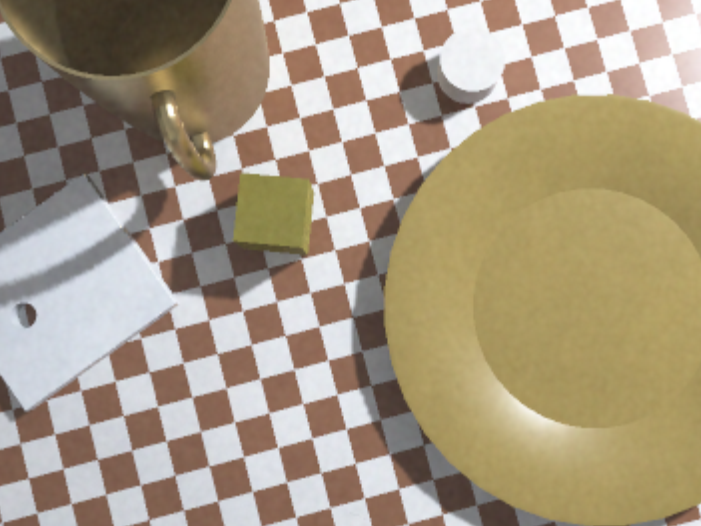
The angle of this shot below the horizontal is 84°.
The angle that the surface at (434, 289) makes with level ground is 15°.
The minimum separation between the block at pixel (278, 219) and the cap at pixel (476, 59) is 0.091 m.
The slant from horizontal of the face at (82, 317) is 0°.
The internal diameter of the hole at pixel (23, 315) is 0.014 m.
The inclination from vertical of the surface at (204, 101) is 2°.
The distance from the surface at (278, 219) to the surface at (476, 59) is 0.135 m.
